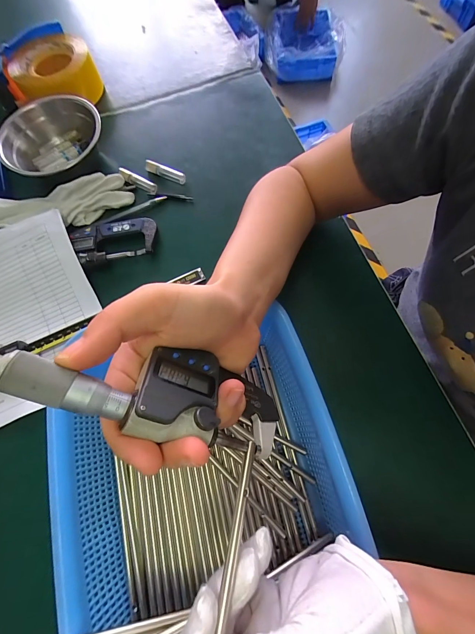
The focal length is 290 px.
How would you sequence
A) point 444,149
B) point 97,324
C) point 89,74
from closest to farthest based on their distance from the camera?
1. point 97,324
2. point 444,149
3. point 89,74

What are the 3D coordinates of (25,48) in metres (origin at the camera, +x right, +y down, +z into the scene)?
(-0.288, -0.367, 0.412)

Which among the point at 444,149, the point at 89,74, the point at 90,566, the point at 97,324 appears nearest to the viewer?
the point at 97,324

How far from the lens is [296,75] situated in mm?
1391

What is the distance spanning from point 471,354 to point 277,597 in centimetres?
22.3

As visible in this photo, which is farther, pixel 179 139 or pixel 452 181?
pixel 179 139

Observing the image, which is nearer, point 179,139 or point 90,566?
point 90,566

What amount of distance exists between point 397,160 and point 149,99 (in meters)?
0.400

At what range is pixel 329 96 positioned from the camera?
1.463 meters

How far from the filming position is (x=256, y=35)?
1391 mm

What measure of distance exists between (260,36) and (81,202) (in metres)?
1.597

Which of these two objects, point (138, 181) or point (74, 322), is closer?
point (74, 322)

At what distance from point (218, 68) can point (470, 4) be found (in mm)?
1632

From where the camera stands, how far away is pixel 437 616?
137 mm

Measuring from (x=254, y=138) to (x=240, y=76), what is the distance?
129mm

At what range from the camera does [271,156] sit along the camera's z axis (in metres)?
0.397

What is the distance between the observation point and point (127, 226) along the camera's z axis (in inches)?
14.12

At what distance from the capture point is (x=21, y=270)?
1.119ft

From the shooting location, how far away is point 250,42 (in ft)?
4.496

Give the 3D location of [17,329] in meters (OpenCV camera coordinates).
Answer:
(-0.249, 0.014, 0.336)

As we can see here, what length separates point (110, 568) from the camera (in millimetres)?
234

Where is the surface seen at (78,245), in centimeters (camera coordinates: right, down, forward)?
(-18.7, -8.4, 35.0)

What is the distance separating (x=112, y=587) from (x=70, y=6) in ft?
8.175
